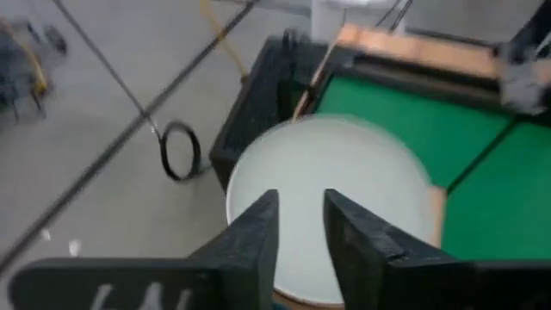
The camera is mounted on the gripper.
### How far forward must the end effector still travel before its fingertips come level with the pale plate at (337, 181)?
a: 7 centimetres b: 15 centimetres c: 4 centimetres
b: 15 centimetres

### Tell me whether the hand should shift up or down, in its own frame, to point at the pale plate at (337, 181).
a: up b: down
b: down

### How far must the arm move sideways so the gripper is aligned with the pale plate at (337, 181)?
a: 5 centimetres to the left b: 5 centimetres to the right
b: 5 centimetres to the right

